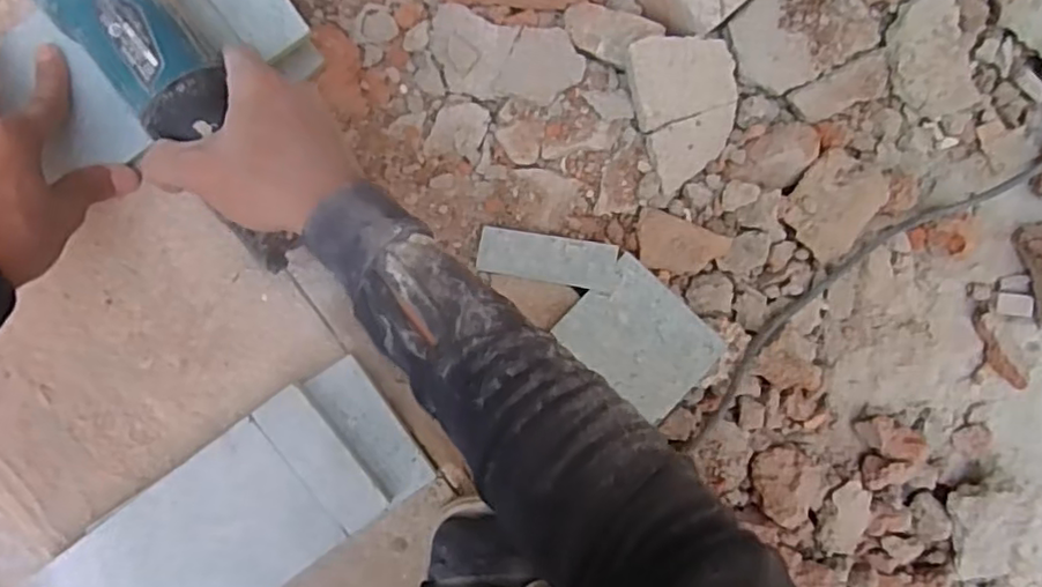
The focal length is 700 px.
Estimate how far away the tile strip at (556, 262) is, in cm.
50.6
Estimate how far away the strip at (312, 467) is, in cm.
44.7
